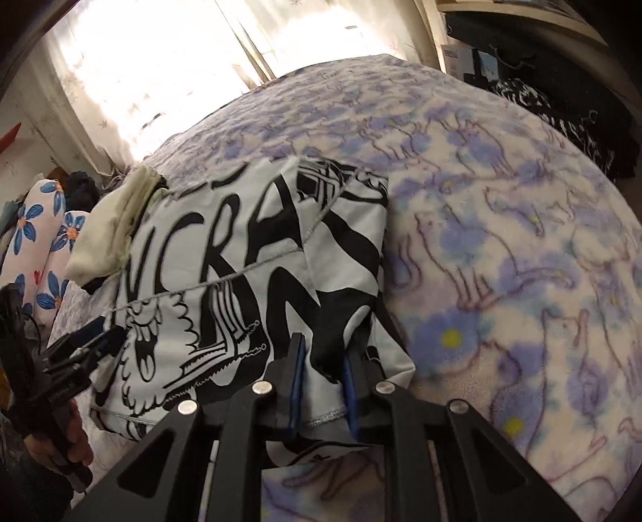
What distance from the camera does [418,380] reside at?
0.130 metres

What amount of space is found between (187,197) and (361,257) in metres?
0.196

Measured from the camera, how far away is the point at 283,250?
0.157 meters

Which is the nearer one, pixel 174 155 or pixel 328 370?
pixel 328 370

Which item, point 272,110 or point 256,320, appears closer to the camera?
point 256,320

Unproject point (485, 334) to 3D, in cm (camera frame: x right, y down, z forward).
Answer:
(10.2, 3.6, 12.6)

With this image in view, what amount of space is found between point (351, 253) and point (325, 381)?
0.075 m

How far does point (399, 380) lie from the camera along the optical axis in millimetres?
106

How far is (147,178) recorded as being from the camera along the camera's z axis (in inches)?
17.28

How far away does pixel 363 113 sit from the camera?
34.9 centimetres

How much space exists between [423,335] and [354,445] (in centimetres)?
8.4

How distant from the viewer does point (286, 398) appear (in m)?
0.074

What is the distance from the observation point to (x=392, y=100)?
33.8 cm

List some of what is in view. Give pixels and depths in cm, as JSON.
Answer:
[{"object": "bunched garment", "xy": [249, 257], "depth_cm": 16.4}]

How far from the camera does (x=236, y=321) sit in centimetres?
15.7

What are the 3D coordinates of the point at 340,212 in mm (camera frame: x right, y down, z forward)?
(12, -42, 159)

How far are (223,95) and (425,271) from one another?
132.7 centimetres

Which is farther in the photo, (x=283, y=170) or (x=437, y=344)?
(x=283, y=170)
